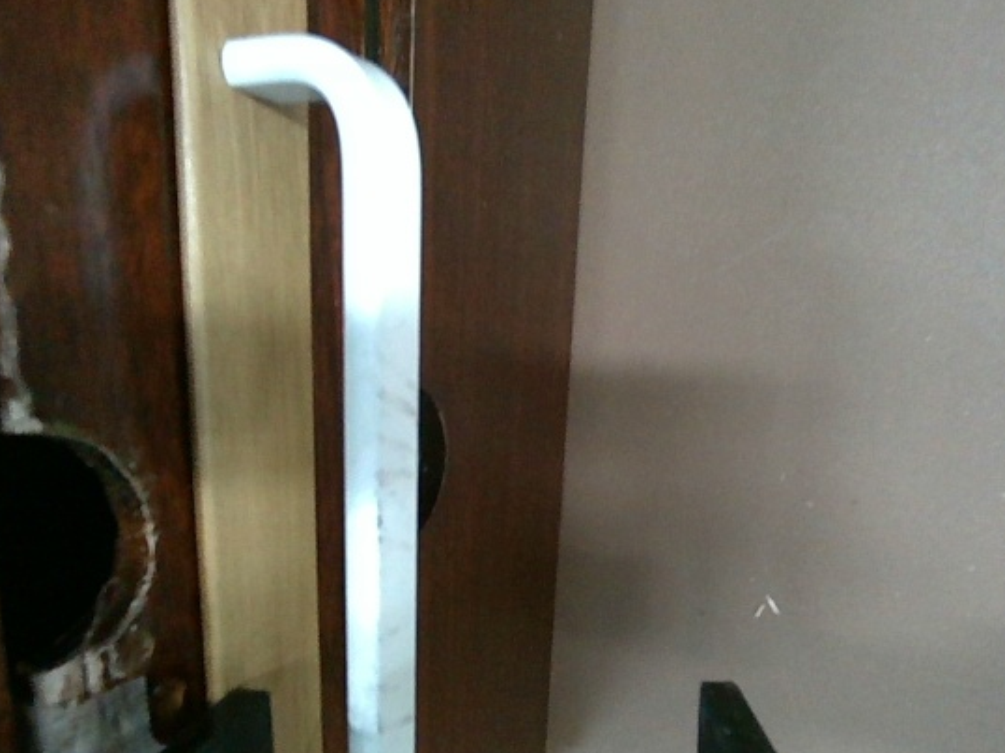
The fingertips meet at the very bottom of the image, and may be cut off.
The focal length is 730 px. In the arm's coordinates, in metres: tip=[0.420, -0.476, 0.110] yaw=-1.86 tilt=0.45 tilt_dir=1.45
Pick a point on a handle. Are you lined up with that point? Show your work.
Handle: pixel (273, 68)
Spot straight below the gripper: (485, 719)
Gap right in the picture ≈ -0.013 m
Gap up in the picture ≈ 0.130 m
Picture right, in the arm's axes = (cos(yaw), sin(yaw)) = (cos(-1.86), sin(-1.86)) = (-0.285, -0.958)
Picture up, in the arm's axes = (-sin(yaw), cos(yaw)) = (0.958, -0.285)
Move = gap right × picture right + gap up × picture up = -0.013 × (-0.285, -0.958) + 0.130 × (0.958, -0.285) = (0.128, -0.025) m
Target = tip + move = (0.420, -0.476) + (0.128, -0.025) = (0.548, -0.501) m
Length of the move = √(0.128² + (-0.025)²) = 0.130 m
Lined up (within 0.02 m)? 0.130 ≥ 0.02, so no
